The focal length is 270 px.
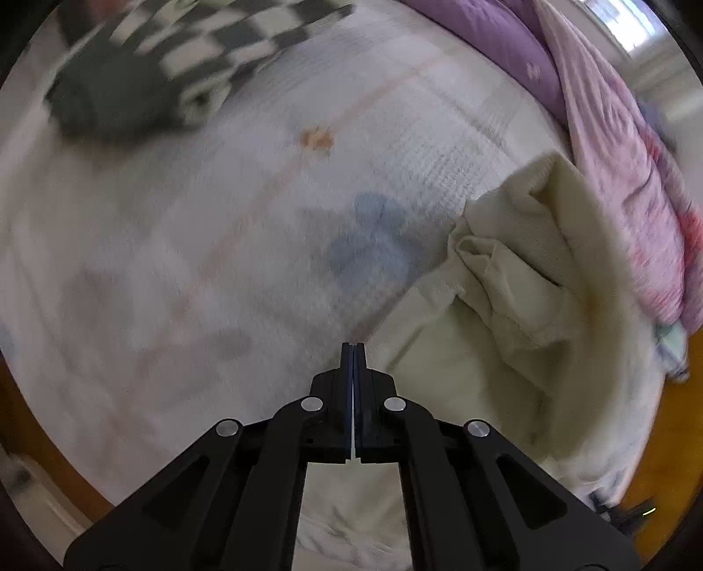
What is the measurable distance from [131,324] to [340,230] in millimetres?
198

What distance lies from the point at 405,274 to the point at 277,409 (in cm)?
15.3

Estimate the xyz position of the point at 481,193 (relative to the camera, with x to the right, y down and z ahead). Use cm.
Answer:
(13.8, -9.7, 26.3)

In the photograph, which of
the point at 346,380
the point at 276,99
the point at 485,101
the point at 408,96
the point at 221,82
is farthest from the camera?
the point at 485,101

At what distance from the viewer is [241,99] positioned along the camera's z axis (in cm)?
20.8

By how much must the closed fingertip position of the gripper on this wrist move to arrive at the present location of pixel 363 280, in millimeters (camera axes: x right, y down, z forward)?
(7, -36, 87)

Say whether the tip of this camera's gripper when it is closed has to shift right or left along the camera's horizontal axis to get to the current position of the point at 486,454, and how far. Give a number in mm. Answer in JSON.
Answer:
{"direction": "right", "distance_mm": 33}

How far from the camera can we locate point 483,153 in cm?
27.5

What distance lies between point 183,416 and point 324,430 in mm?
177

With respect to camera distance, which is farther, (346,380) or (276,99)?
(276,99)

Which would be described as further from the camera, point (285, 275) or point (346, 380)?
point (285, 275)

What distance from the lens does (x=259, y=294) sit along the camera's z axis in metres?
0.196

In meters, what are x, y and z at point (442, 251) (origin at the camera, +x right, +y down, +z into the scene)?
(0.079, -0.028, 0.238)

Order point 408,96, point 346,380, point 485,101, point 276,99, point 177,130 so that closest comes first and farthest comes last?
point 346,380 < point 177,130 < point 276,99 < point 408,96 < point 485,101

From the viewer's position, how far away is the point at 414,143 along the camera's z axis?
24.9cm

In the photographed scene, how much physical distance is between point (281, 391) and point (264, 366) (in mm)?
23

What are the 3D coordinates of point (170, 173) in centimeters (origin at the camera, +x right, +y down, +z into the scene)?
(-16.5, -9.6, 18.5)

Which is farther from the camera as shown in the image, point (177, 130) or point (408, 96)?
point (408, 96)

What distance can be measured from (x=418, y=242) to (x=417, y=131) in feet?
0.420

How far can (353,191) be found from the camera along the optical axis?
22.5 centimetres

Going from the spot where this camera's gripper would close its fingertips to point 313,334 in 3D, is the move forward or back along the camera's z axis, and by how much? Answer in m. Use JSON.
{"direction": "forward", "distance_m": 0.072}

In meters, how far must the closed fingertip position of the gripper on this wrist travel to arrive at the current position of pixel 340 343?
0.078

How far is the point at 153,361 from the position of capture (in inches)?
6.54

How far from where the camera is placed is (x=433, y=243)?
0.778ft

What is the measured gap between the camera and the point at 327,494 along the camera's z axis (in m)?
0.176

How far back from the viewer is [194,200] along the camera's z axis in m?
0.190

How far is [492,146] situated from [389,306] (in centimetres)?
25.1
